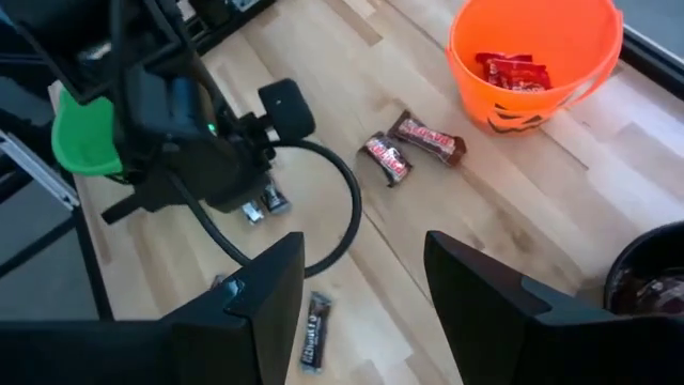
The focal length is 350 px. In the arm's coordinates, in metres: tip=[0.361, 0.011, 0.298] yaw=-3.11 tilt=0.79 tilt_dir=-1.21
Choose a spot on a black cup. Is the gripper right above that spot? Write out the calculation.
Black cup: at (647, 279)
Going straight down, the gripper lands at: (436, 305)
Offset right in the image: about 0.183 m
Offset up in the image: about 0.016 m
Image right, in the arm's axes = (cos(yaw), sin(yaw)) = (cos(-3.11), sin(-3.11)) = (-1.000, -0.032)
Image up, in the arm's axes = (-sin(yaw), cos(yaw)) = (0.032, -1.000)
Move = offset right * image right + offset up * image up = 0.183 * (-1.000, -0.032) + 0.016 * (0.032, -1.000) = (-0.182, -0.022) m
Target = tip + move = (0.361, 0.011) + (-0.182, -0.022) = (0.179, -0.011) m
Distance to move = sqrt((-0.182)^2 + (-0.022)^2) = 0.183 m
Lined up (within 0.02 m)? 0.183 >= 0.02, so no
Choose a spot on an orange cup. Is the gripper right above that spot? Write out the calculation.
Orange cup: at (534, 54)
Going straight down, the gripper lands at: (436, 305)
Offset right in the image: about 0.146 m
Offset up in the image: about 0.289 m
Image right, in the arm's axes = (cos(yaw), sin(yaw)) = (cos(-3.11), sin(-3.11)) = (-1.000, -0.032)
Image up, in the arm's axes = (-sin(yaw), cos(yaw)) = (0.032, -1.000)
Move = offset right * image right + offset up * image up = 0.146 * (-1.000, -0.032) + 0.289 * (0.032, -1.000) = (-0.137, -0.294) m
Target = tip + move = (0.361, 0.011) + (-0.137, -0.294) = (0.224, -0.283) m
Distance to move = sqrt((-0.137)^2 + (-0.294)^2) = 0.324 m
Lined up (within 0.02 m)? 0.324 >= 0.02, so no
